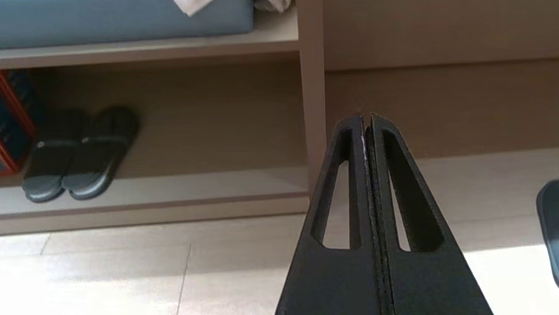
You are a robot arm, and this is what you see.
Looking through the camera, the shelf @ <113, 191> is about 92.1 centimeters away.
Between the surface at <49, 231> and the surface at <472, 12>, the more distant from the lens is the surface at <472, 12>.
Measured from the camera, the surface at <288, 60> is 115.4 centimeters away.
